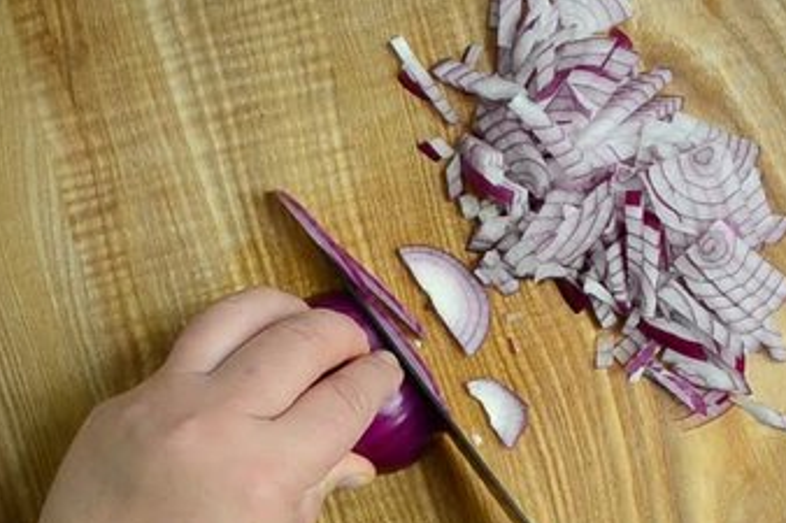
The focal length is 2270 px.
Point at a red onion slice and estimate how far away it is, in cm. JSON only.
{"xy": [349, 266], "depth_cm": 68.8}
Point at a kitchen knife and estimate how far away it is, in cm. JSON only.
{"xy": [456, 433], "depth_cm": 67.7}
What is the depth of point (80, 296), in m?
0.694
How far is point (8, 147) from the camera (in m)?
0.694
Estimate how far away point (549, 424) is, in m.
0.702
